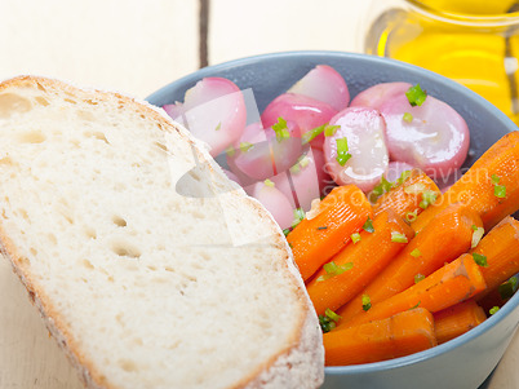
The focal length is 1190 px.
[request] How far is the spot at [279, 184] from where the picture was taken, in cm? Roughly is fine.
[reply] roughly 44 centimetres
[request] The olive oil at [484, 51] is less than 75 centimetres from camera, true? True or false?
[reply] true
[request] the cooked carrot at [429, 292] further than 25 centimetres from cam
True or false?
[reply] true
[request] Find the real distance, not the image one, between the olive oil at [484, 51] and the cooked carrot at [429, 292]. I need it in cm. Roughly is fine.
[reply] roughly 16 centimetres
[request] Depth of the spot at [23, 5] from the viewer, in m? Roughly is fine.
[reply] roughly 0.59 metres
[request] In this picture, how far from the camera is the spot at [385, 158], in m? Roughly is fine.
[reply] roughly 0.44 metres
